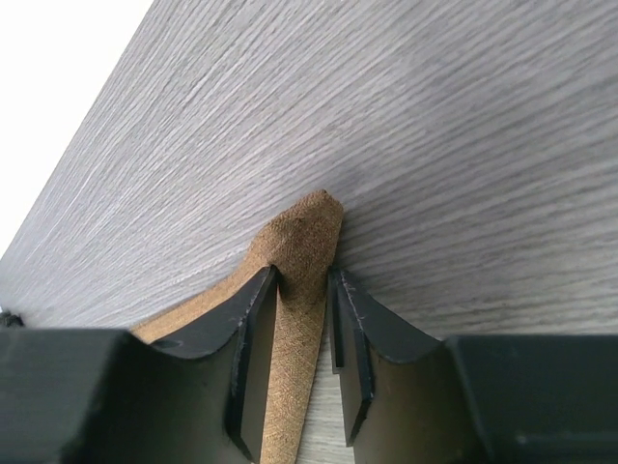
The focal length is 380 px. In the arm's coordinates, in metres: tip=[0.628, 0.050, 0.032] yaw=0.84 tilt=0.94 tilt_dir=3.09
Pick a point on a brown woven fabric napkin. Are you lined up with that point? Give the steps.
Brown woven fabric napkin: pixel (296, 242)
Spot straight below the gripper: (303, 277)
Gap right in the image ≈ 0.004 m
Gap up in the image ≈ 0.015 m
Image right, in the arm's axes = (cos(yaw), sin(yaw)) = (cos(0.84), sin(0.84)) = (0.667, 0.745)
Image up, in the arm's axes = (-sin(yaw), cos(yaw)) = (-0.745, 0.667)
Move = gap right × image right + gap up × image up = 0.004 × (0.667, 0.745) + 0.015 × (-0.745, 0.667) = (-0.009, 0.013) m
New position = tip + move = (0.628, 0.050) + (-0.009, 0.013) = (0.619, 0.063) m
Length of the move = √((-0.009)² + 0.013²) = 0.016 m
Lined up (within 0.02 m)? 0.016 < 0.02, so yes
